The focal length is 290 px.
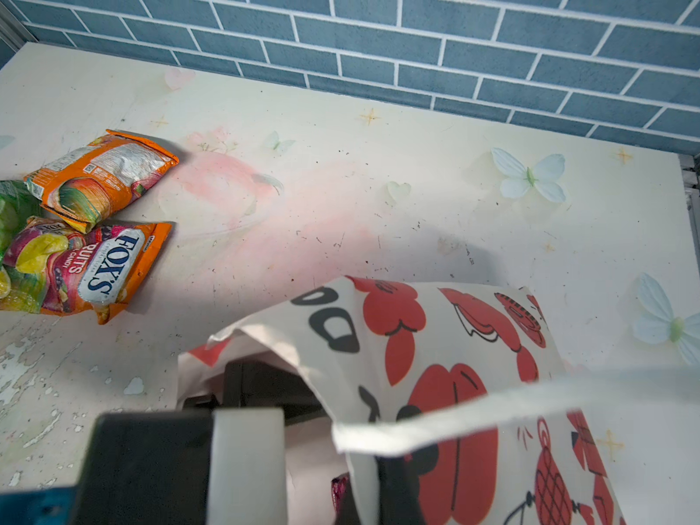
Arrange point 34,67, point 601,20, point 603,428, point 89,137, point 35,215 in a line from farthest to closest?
1. point 34,67
2. point 89,137
3. point 35,215
4. point 601,20
5. point 603,428

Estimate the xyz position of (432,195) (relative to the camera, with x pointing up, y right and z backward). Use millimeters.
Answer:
(85, 115, -402)

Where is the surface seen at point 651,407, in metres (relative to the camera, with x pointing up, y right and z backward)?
(-0.145, 0.321, -0.281)

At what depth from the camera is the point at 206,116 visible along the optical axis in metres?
0.485

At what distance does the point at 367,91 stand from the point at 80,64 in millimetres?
487

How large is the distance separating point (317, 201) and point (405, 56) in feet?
0.772

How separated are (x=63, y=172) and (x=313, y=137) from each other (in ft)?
0.991

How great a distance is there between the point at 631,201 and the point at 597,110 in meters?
0.134

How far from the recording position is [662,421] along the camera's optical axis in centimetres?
27.6

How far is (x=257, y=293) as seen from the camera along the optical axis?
36.5cm

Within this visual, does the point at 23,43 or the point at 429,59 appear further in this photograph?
the point at 23,43

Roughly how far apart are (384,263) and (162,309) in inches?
10.58

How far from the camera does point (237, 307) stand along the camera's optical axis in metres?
0.360

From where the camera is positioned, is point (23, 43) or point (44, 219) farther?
point (23, 43)

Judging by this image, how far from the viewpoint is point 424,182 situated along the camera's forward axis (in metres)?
0.411

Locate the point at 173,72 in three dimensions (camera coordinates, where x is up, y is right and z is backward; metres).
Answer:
(0.292, -0.289, -0.530)

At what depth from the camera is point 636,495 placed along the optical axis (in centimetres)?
25.4

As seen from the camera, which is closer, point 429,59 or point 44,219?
point 44,219

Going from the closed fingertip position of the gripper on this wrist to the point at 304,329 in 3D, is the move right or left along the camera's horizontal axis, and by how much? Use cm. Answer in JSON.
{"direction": "left", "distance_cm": 2.1}

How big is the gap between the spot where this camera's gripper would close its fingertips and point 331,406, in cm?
2.6

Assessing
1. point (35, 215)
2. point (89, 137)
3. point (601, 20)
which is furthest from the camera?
point (89, 137)

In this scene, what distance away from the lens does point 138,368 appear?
344 mm

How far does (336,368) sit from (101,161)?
1.484 feet

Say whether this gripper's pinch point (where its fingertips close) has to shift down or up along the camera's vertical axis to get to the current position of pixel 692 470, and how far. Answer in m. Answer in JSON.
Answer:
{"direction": "down", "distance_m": 0.140}

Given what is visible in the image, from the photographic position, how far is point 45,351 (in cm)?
36.5

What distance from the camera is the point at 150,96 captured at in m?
0.511

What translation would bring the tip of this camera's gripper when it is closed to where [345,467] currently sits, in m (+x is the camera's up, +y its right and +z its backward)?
(-0.131, -0.010, -0.187)
